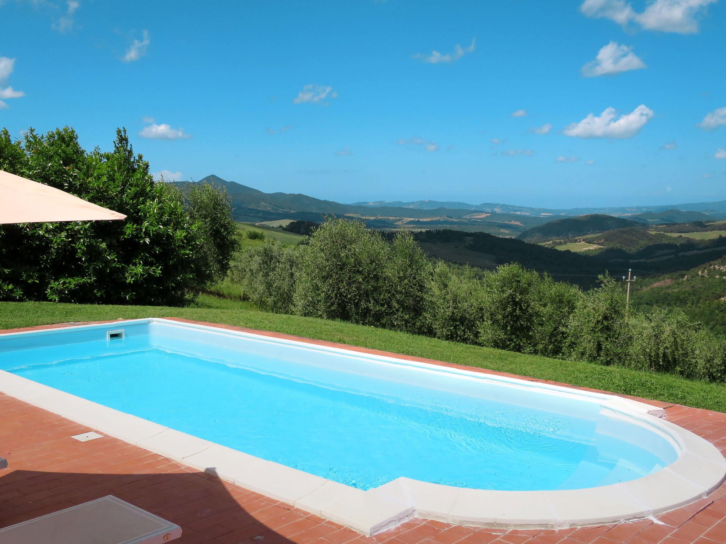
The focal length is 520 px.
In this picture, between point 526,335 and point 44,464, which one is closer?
point 44,464

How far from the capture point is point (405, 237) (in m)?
25.0

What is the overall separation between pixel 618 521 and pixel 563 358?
902 inches

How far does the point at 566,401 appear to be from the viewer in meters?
7.46

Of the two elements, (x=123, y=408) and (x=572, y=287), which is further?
(x=572, y=287)

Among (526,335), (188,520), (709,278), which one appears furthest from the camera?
(709,278)

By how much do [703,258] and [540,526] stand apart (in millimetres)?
71959

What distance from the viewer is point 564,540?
11.5 ft

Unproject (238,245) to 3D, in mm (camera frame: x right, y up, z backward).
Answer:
(-6628, 1405, -27531)

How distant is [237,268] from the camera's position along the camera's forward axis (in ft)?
123

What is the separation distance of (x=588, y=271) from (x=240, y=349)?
48649 mm

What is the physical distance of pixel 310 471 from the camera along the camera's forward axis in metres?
6.27

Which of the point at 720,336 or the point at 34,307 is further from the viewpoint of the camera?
the point at 720,336

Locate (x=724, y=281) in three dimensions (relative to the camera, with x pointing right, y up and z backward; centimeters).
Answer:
(3563, -89, -5097)

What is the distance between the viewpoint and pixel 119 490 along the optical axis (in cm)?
405

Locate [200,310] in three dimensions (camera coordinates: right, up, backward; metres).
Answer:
(-5.00, -1.19, -15.88)

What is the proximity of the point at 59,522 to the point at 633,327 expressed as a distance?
24500 mm

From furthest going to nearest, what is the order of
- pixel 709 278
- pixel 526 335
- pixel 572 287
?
pixel 709 278, pixel 572 287, pixel 526 335

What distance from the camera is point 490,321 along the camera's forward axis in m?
25.6

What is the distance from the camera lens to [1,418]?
580 cm

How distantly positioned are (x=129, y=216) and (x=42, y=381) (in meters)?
8.90

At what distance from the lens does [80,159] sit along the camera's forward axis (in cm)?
1741

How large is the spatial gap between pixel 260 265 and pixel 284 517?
33525 mm
